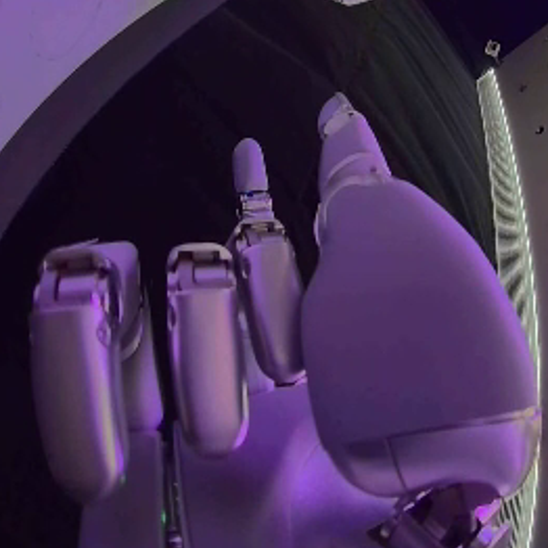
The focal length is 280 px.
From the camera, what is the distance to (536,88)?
1527 millimetres

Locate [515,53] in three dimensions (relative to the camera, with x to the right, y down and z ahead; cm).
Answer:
(243.9, -174.2, 178.0)

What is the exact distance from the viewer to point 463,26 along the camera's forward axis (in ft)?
6.088

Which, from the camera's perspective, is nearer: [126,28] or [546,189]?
[126,28]

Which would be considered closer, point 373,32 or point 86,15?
point 86,15

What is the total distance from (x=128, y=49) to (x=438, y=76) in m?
1.916

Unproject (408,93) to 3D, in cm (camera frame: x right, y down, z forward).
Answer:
(63.8, -68.7, 112.1)

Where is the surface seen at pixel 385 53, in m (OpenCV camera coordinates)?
(0.503, -0.811, 1.057)

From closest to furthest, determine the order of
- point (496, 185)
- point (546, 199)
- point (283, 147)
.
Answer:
point (283, 147) < point (546, 199) < point (496, 185)

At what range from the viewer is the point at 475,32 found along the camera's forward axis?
1851 mm

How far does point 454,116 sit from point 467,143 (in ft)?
0.635

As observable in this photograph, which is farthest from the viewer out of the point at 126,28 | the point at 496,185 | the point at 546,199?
the point at 496,185

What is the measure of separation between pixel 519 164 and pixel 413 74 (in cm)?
127.4

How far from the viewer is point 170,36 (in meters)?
0.313

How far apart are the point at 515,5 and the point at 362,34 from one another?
2355mm

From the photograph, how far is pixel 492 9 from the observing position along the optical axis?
1635mm

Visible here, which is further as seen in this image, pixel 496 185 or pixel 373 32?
pixel 496 185

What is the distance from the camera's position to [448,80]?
1580 mm

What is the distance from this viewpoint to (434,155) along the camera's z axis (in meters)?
1.168

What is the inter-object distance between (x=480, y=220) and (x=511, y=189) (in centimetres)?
58.8

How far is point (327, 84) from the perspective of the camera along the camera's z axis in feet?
2.507

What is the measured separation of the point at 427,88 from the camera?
1289 mm

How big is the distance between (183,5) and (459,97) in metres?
2.206
